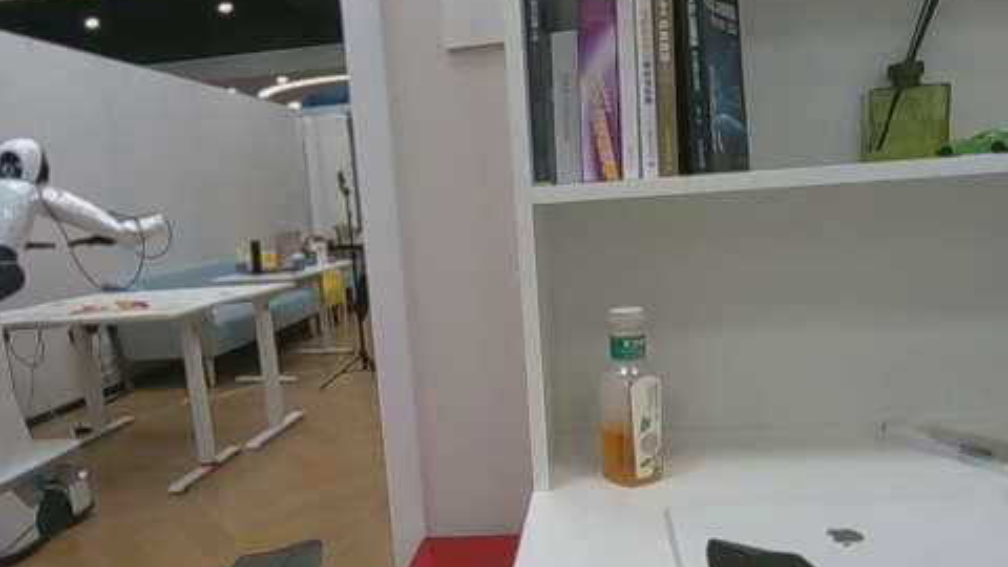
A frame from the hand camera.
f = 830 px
1. The bottle at column 631, row 391 width (cm)? Roughly is fine. Digits only.
7
2. Actual length of the bottle at column 631, row 391, please. Use cm. Roughly is fine. Digits only.
20
